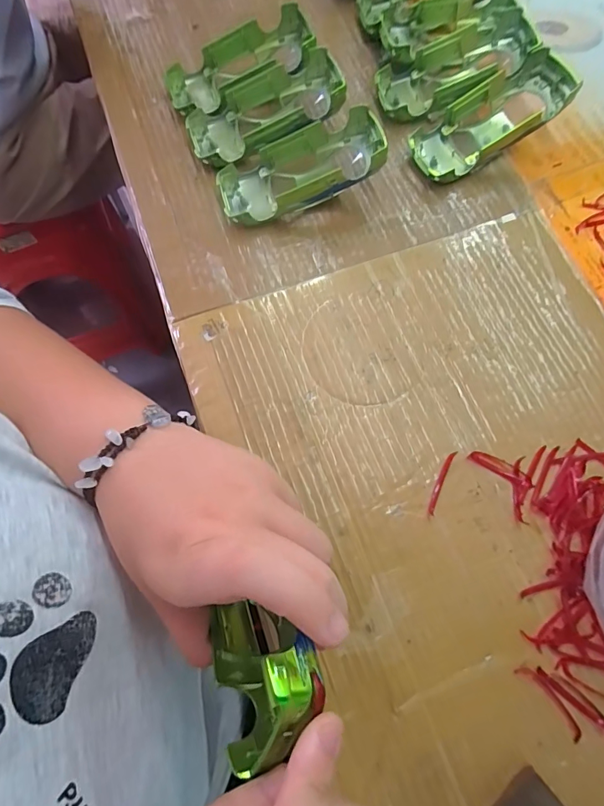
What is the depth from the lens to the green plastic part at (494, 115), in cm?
36.6
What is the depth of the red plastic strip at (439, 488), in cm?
28.2
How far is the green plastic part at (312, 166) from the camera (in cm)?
34.1
